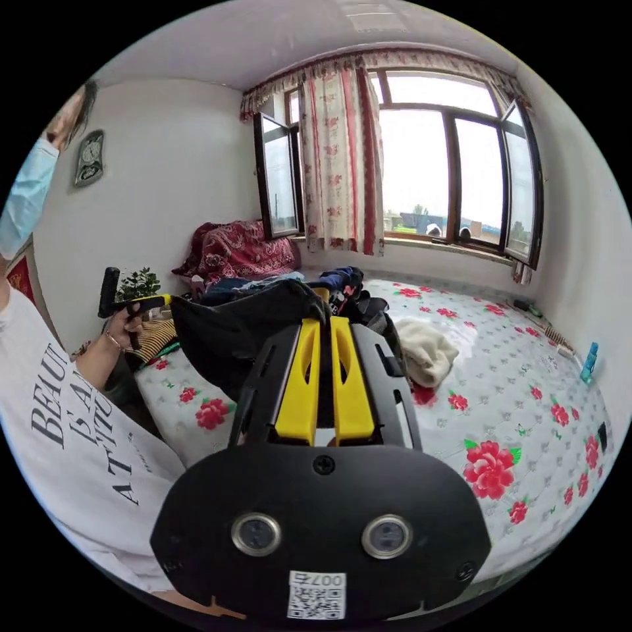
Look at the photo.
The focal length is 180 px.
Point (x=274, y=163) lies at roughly 5 feet from the camera.
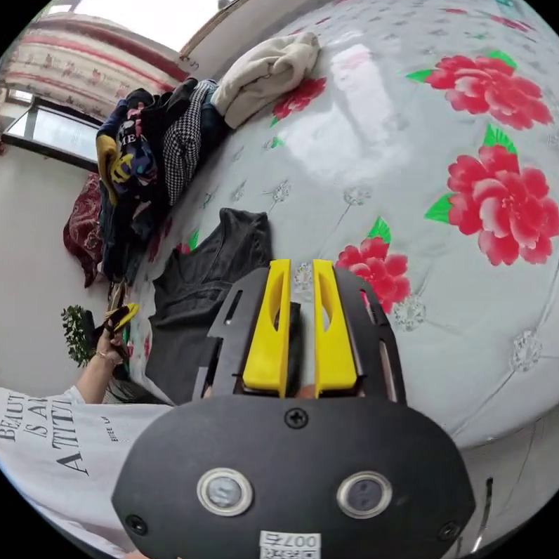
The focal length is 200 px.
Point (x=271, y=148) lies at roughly 1 foot from the camera.
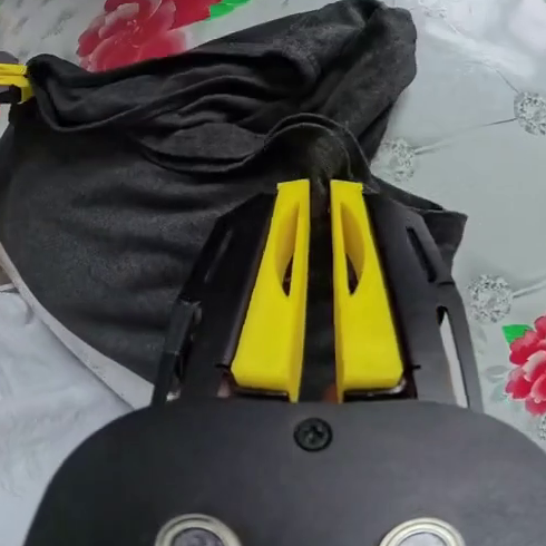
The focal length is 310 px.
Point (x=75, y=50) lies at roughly 1 foot from the camera.
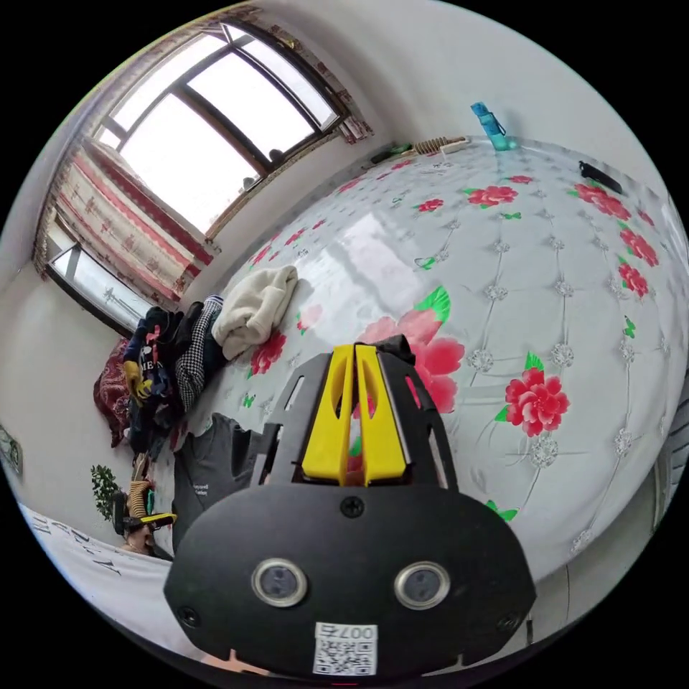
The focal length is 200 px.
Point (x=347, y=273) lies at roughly 2 feet from the camera.
